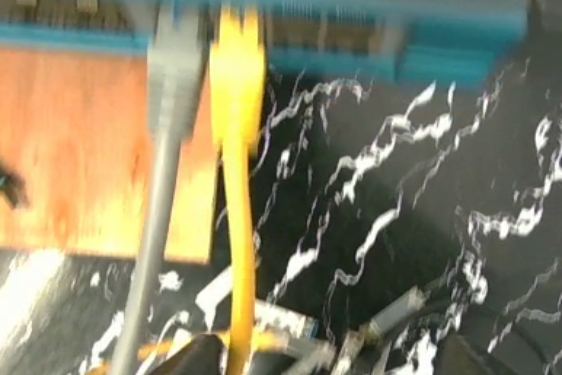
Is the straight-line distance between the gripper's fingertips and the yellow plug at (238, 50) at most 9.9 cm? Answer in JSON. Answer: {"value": true}
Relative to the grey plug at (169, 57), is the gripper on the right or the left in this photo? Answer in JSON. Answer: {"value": "right"}
